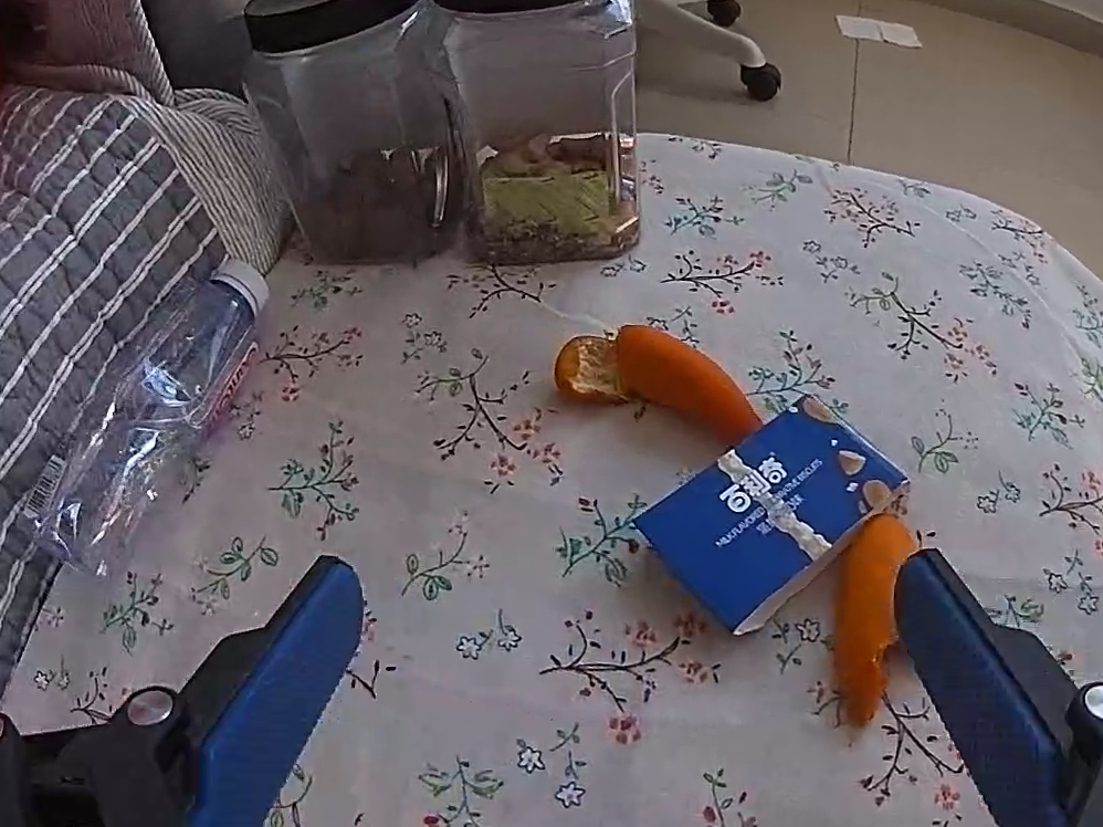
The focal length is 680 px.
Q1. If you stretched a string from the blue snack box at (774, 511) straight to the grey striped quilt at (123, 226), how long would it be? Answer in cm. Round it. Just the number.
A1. 33

